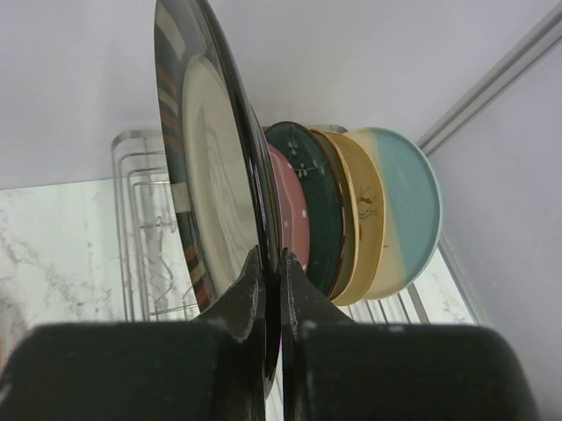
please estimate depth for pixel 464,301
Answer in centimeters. 54.7 cm
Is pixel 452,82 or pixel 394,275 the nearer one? pixel 394,275
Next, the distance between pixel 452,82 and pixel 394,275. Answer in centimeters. 31.6 cm
